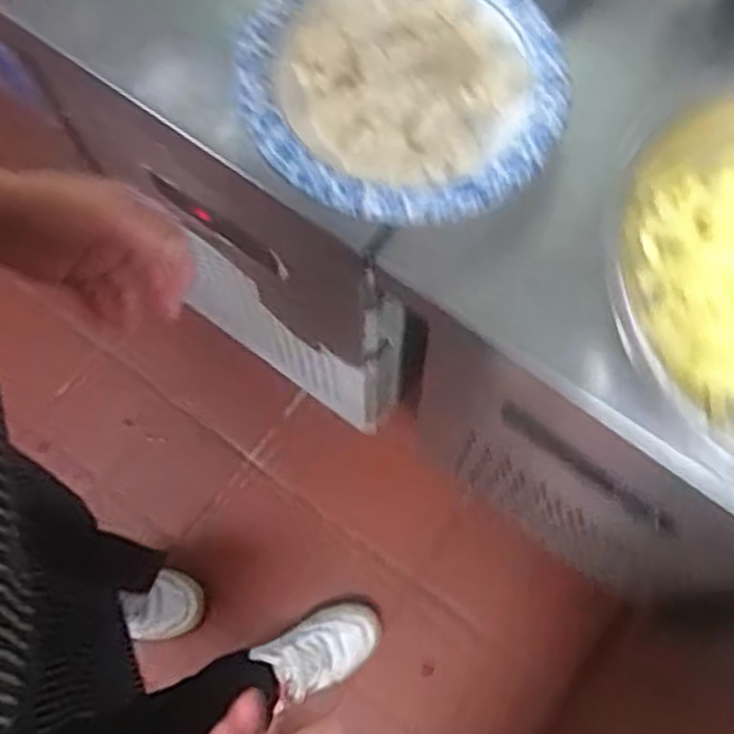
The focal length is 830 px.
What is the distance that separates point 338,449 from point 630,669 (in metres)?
0.487

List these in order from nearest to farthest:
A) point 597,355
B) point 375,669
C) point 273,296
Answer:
point 597,355 < point 273,296 < point 375,669

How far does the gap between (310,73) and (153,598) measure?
2.752 feet

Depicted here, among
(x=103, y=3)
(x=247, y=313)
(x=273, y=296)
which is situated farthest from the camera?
(x=247, y=313)

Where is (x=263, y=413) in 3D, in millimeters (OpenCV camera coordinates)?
(-149, 63, 1272)

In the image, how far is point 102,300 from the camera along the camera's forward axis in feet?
1.696

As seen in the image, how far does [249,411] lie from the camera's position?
1.275 metres

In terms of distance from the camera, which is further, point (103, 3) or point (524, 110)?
point (103, 3)

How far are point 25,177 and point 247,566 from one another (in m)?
0.843

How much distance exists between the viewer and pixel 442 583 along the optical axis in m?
1.214

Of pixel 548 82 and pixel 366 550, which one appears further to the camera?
pixel 366 550

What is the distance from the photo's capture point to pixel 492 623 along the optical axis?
46.76 inches

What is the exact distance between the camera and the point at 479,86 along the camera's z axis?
526mm

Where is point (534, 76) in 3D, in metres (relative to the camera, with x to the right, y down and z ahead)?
(0.112, -0.194, 0.527)

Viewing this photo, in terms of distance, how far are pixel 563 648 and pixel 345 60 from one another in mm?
893

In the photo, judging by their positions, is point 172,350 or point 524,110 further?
point 172,350

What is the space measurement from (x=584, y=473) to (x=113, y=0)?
52.1 centimetres

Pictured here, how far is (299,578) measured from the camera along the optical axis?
1.214 m

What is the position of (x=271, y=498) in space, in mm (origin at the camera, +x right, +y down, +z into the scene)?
(-133, 181, 1249)

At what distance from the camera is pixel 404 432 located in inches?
49.30

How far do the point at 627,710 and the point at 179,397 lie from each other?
2.455 feet

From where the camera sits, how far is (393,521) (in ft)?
4.063

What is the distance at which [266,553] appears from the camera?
122.7 centimetres
